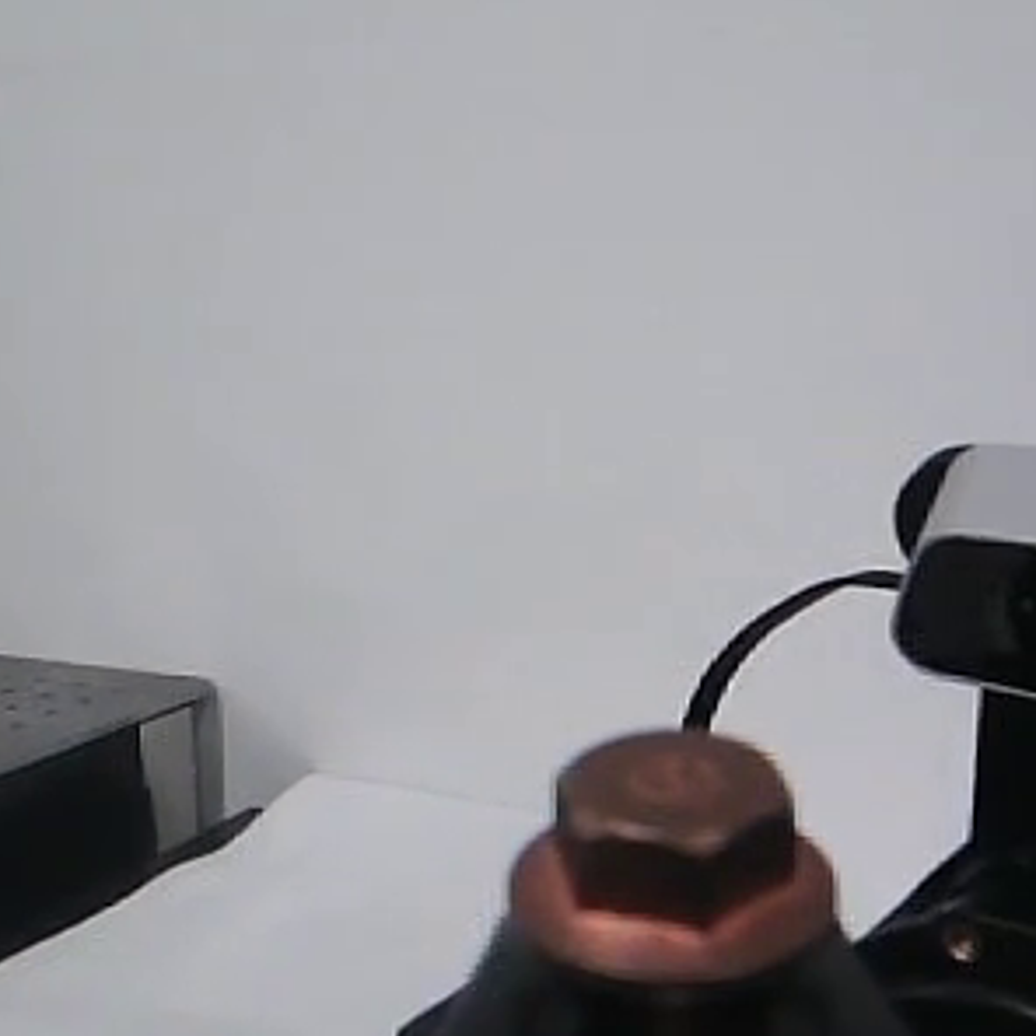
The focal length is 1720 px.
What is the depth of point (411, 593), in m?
0.878
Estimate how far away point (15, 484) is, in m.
0.948
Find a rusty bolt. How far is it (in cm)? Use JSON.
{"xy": [670, 876], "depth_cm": 9.4}
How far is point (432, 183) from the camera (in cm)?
82.4
